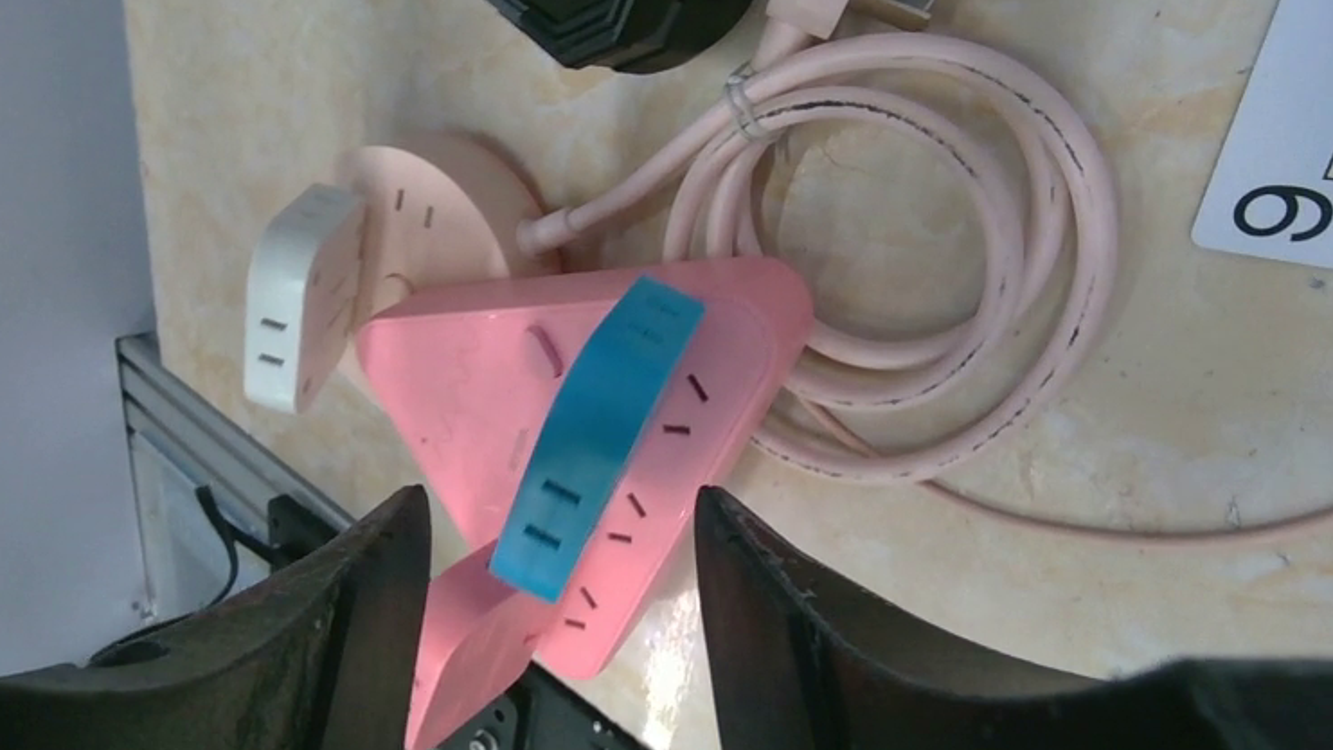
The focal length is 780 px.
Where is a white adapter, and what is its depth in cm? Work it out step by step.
Location: (294, 301)
Endpoints: (286, 410), (314, 185)
Apparent span = sqrt((314 - 286)^2 + (410 - 185)^2) = 227 px
Actual span ≈ 6.9 cm
Depth = focal length * actual span / apparent span = 780 * 6.9 / 227 = 23.7 cm
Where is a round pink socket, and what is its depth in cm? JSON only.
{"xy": [441, 180], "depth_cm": 23.9}
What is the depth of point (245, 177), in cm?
38.0
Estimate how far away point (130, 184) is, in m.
0.508
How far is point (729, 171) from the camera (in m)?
0.201
